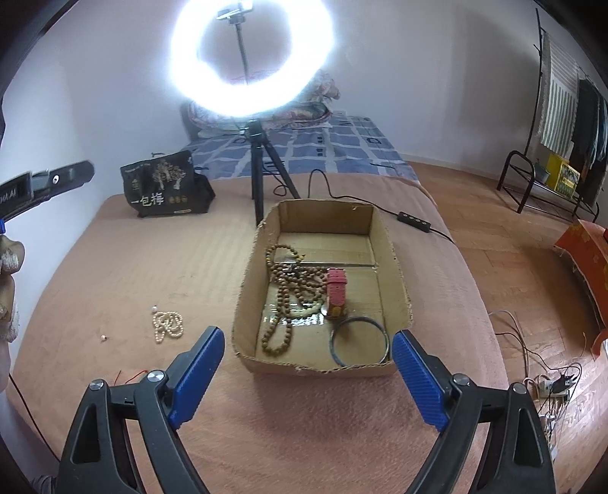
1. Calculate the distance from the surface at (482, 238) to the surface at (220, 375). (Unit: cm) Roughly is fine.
120 centimetres
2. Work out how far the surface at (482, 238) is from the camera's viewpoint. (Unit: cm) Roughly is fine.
90 centimetres
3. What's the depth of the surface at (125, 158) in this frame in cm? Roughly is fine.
61 centimetres
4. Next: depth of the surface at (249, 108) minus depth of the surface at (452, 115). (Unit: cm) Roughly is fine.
-88 centimetres
